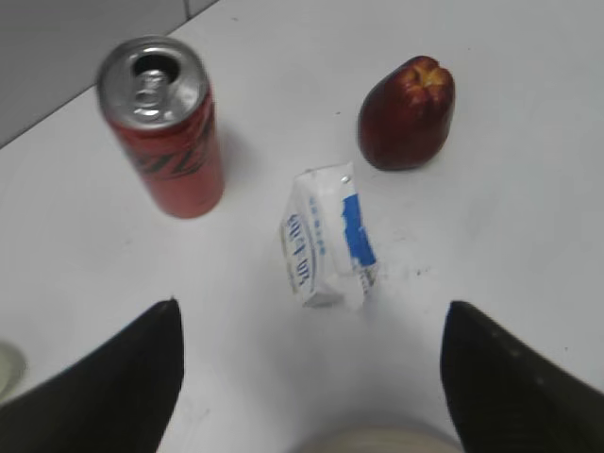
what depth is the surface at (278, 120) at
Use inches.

14.0 in

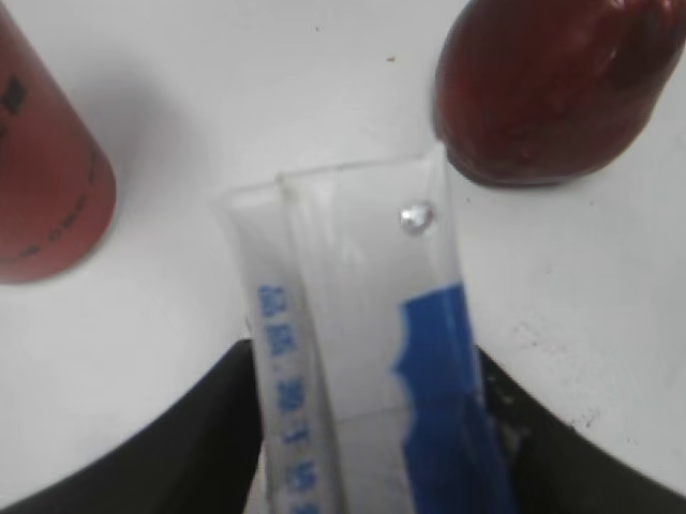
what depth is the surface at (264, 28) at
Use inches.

6.9 in

